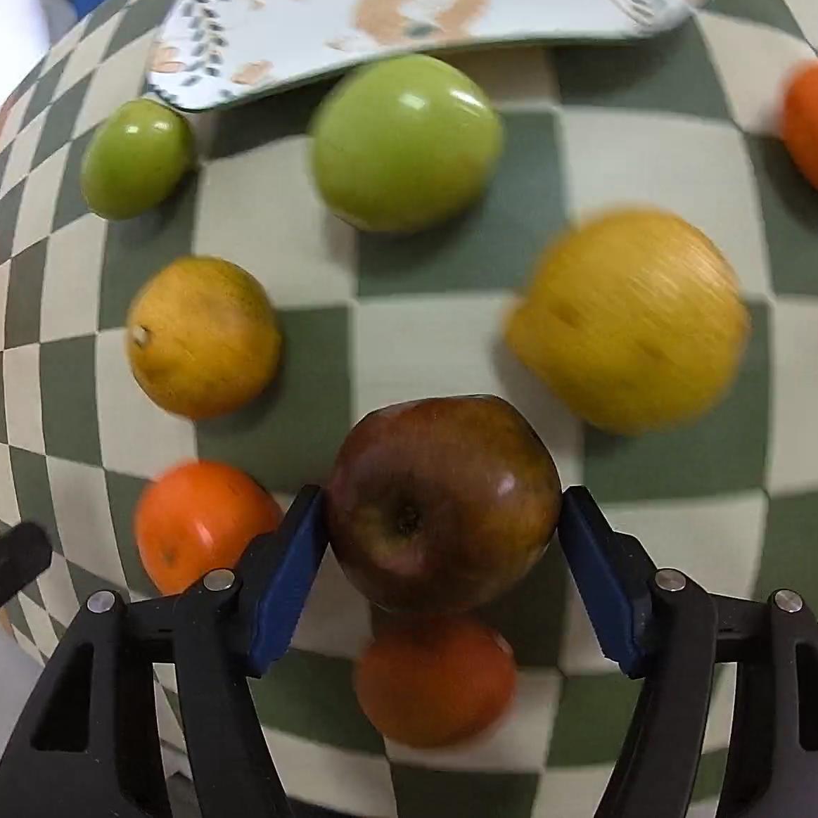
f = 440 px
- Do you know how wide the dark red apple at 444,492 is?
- 0.056 m
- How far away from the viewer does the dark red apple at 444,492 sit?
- 0.089 m
